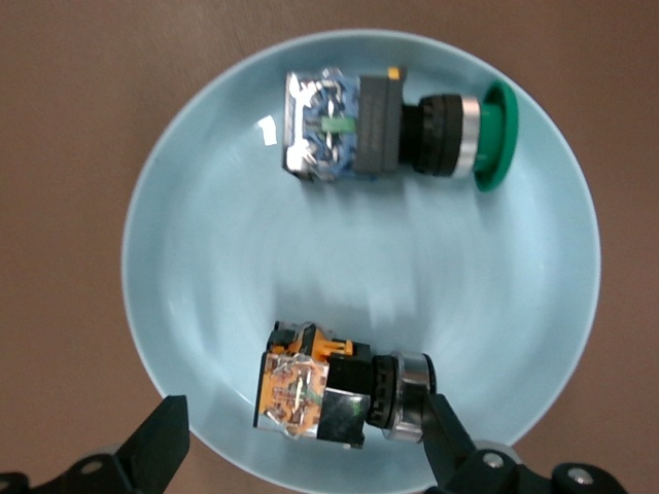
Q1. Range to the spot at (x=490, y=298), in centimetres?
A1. 16.8 centimetres.

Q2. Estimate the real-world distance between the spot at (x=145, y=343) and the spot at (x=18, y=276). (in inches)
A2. 2.7 inches.

